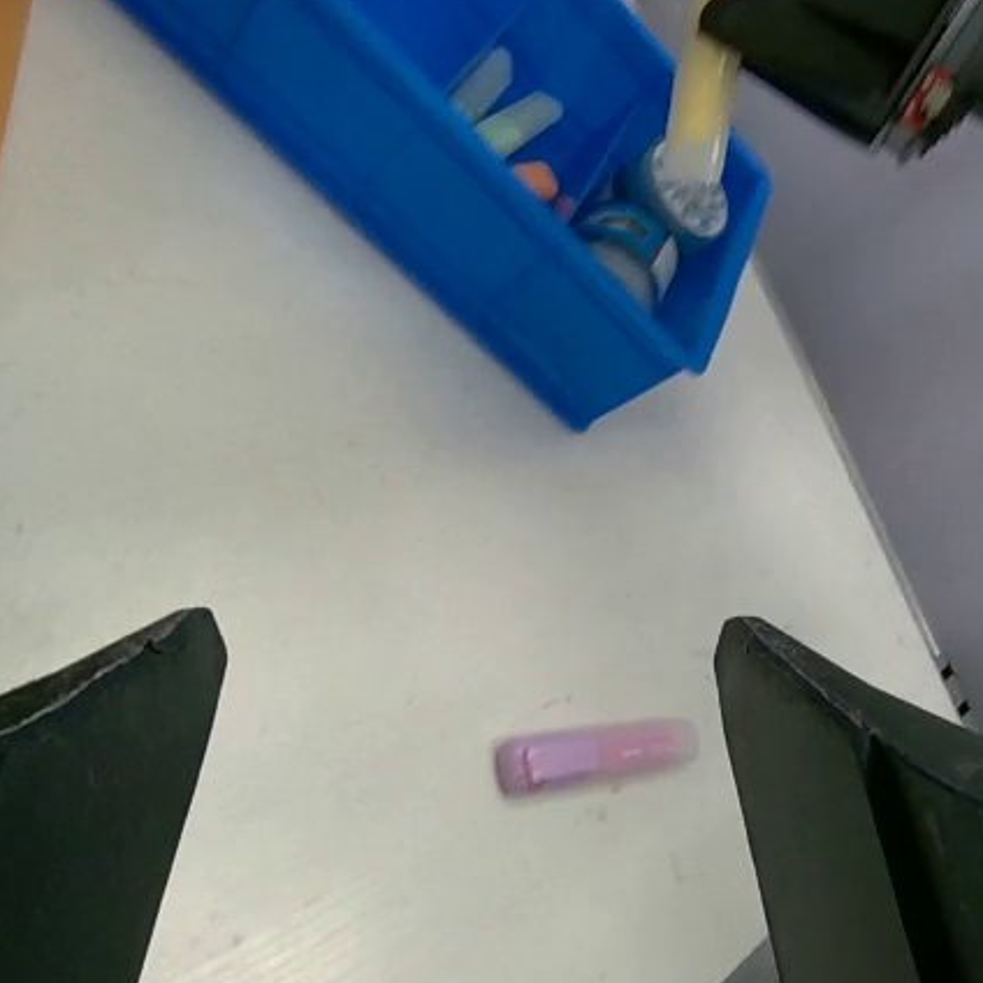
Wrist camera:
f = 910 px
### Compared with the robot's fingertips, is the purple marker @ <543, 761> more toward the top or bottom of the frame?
The purple marker @ <543, 761> is nearer the bottom of the frame than the robot's fingertips.

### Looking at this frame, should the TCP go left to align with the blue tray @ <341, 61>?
yes

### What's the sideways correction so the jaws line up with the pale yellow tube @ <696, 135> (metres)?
Approximately 0.081 m to the right.

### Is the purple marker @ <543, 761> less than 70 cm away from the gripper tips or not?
yes

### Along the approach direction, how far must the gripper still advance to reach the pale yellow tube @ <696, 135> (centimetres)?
Approximately 26.0 cm.

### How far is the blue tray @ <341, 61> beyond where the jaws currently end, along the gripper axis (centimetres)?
31.2 cm forward.

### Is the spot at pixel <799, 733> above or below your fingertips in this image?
The spot at pixel <799, 733> appears below the fingertips in the image.

